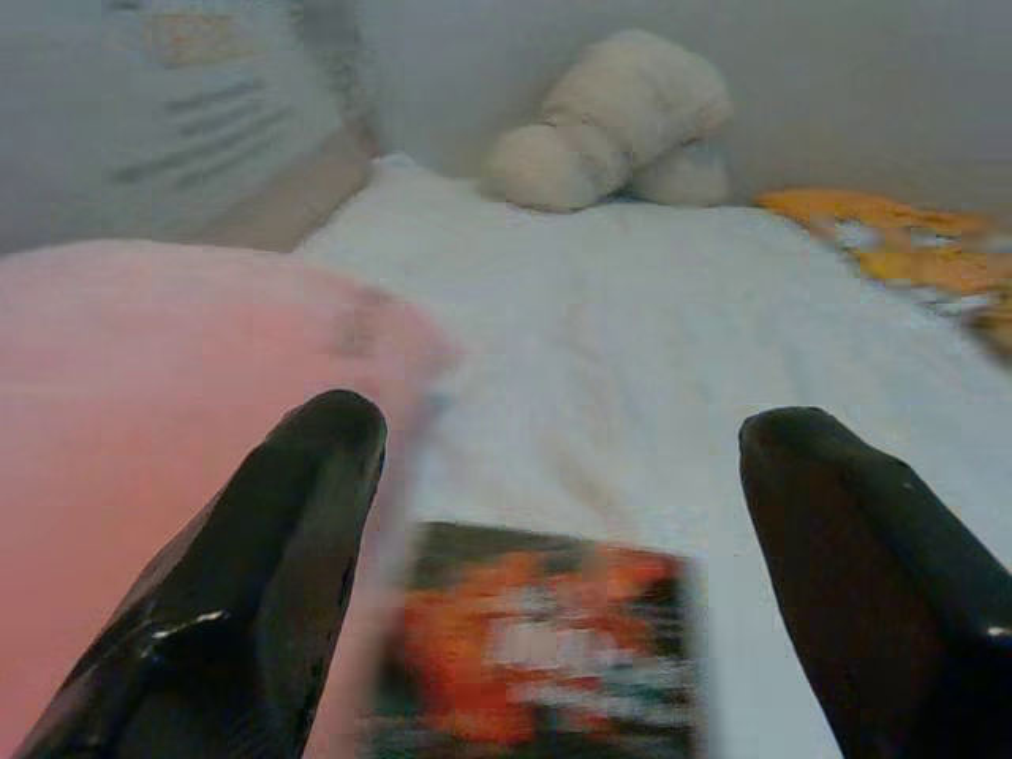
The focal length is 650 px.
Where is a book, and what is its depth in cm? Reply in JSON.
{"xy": [532, 647], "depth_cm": 29.3}
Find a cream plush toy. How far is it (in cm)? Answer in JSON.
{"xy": [630, 114], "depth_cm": 100.8}
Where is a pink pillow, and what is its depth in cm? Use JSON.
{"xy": [152, 359], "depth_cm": 25.0}
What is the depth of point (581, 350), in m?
0.590
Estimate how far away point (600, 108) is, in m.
1.005
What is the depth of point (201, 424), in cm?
23.4
